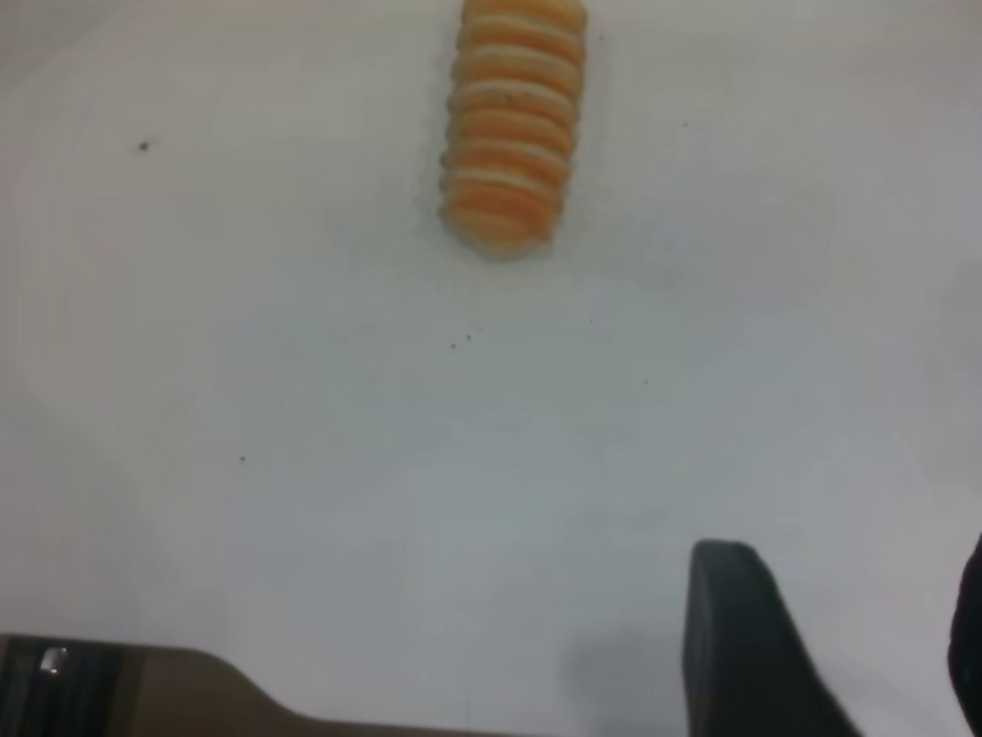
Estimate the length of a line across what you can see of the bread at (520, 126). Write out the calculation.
True span ~ 5.9 cm
Edges: (450, 118), (575, 133)
Span in the image = sqrt((575 - 450)**2 + (133 - 118)**2) = 126 px
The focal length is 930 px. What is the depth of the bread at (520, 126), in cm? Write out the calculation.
Depth = focal length * true span / span in the image = 930 * 5.9 / 126 = 43.5 cm
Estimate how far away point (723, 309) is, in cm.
44.9
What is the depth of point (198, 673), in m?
0.41
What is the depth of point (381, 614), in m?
0.41
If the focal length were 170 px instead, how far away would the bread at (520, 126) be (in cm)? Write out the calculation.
Depth = focal length * true span / span in the image = 170 * 5.9 / 126 = 8.0 cm
